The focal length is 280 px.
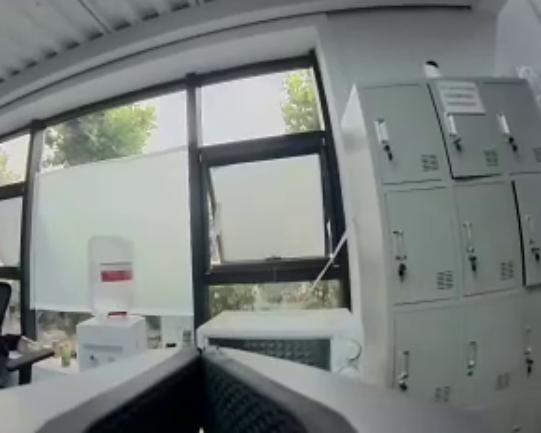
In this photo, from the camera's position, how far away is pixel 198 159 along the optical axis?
188.3 cm

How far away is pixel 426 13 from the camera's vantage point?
65.82 inches

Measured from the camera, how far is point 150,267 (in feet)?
6.14

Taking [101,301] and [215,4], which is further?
[215,4]

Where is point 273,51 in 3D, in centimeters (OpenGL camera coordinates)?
(6.0, 119.5, -190.4)

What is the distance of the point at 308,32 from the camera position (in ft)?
5.76

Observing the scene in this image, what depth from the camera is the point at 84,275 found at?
6.228ft

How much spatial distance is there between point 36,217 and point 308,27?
2.71 m

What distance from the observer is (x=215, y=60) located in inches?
74.86

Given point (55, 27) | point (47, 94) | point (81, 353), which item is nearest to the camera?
point (81, 353)

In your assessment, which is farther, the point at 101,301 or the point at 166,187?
the point at 166,187

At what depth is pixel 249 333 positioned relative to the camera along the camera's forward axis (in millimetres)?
697

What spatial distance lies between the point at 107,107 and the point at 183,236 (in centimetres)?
134.9

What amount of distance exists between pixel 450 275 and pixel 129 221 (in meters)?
1.96

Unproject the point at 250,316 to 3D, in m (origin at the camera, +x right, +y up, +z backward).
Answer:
(-0.055, -0.315, -0.869)

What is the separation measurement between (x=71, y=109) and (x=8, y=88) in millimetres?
665

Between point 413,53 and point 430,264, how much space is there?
137.4 cm

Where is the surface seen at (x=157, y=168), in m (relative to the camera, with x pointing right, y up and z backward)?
(-0.833, 0.361, -1.972)

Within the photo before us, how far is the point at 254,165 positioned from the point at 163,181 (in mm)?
682

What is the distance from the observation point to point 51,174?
6.669 ft

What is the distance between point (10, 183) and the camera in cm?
204.3

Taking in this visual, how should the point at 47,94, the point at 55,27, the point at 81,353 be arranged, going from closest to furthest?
the point at 81,353
the point at 55,27
the point at 47,94

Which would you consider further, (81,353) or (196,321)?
(196,321)
